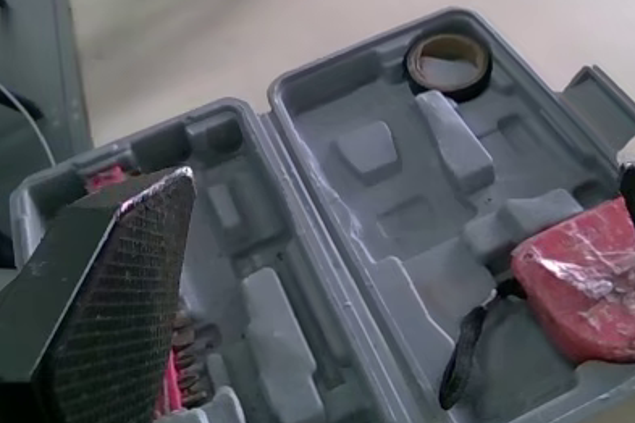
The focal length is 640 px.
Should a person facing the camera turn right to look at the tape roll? No.
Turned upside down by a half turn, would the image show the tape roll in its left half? Yes.
